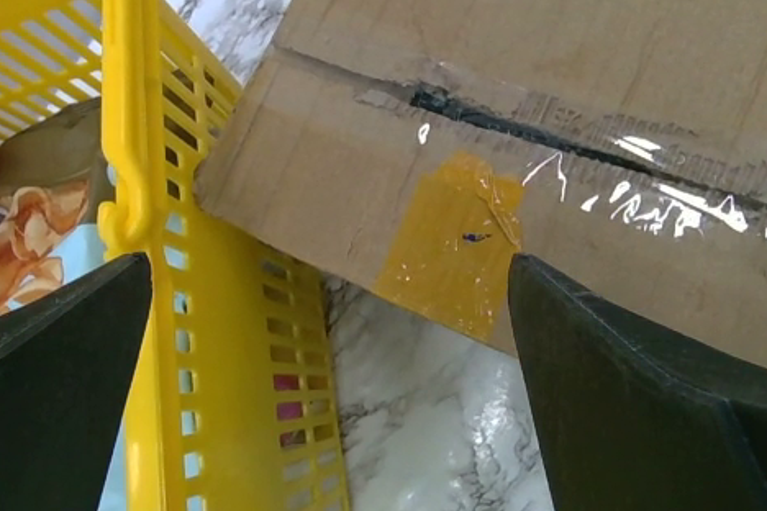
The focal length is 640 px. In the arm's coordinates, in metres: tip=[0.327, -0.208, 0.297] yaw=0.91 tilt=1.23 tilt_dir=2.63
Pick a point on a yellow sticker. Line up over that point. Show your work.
Yellow sticker: at (456, 241)
Going straight down, the gripper lands at: (436, 317)
Error right in the picture: about 0.009 m
Error up in the picture: about 0.027 m
Picture right, in the arm's axes = (cos(yaw), sin(yaw)) = (cos(0.91), sin(0.91)) = (0.614, 0.790)
Picture up, in the arm's axes = (-sin(yaw), cos(yaw)) = (-0.790, 0.614)
Move = error right * picture right + error up * picture up = 0.009 * (0.614, 0.790) + 0.027 * (-0.790, 0.614) = (-0.016, 0.024) m
Target = tip + move = (0.327, -0.208) + (-0.016, 0.024) = (0.311, -0.184) m
Distance to move = sqrt((-0.016)^2 + 0.024^2) = 0.029 m
Lined up before moving (within 0.02 m)? 0.029 >= 0.02, so no
